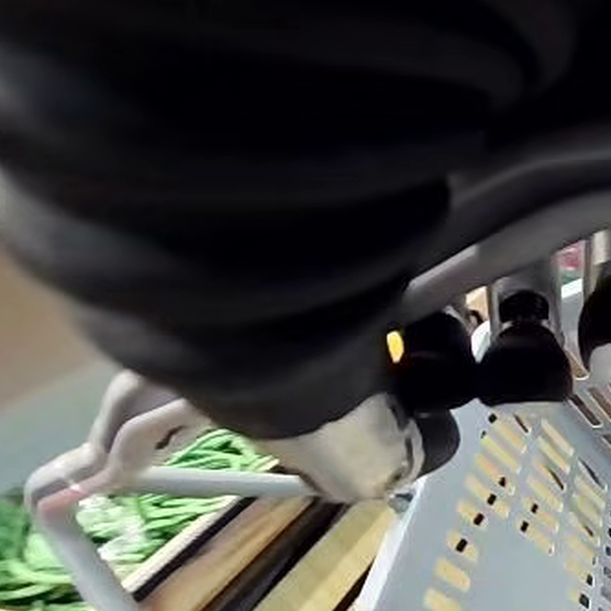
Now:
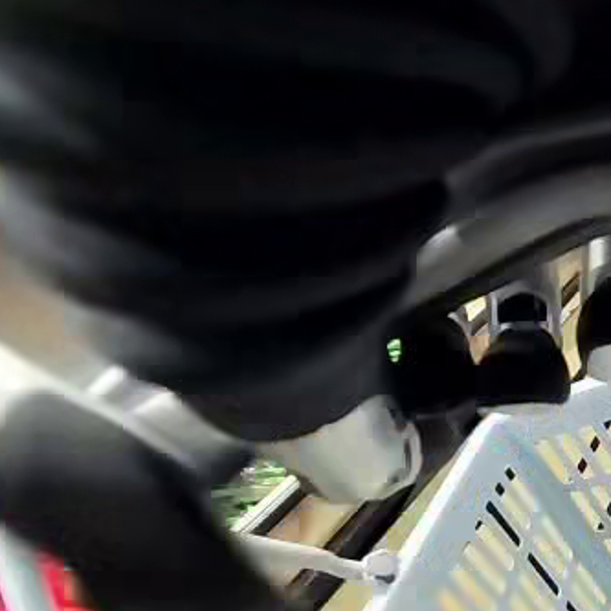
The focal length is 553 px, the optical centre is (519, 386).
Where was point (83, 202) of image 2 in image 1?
on the gripper
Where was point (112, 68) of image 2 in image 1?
on the gripper
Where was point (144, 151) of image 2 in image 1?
on the gripper
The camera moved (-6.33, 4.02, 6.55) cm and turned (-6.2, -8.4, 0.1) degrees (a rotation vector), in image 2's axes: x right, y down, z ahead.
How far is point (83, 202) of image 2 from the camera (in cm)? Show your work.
Same point in image 1: it moves with the camera, so can't triangulate
Depth by eye ≈ 4.7 cm
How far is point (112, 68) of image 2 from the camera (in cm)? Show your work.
Same point in image 1: it moves with the camera, so can't triangulate
Depth by eye ≈ 4.0 cm
